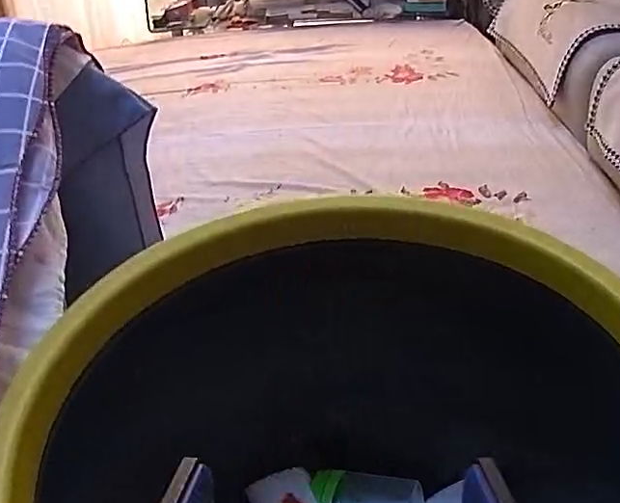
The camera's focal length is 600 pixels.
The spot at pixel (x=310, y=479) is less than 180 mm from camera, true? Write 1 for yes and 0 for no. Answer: 0
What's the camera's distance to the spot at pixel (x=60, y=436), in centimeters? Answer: about 18 cm
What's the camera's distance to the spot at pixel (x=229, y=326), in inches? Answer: about 9 in
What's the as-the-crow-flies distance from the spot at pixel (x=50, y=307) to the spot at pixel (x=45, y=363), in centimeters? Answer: about 9 cm
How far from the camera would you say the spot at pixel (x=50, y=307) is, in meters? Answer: about 0.26 m
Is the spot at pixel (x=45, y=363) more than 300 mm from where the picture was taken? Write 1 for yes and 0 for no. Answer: 0
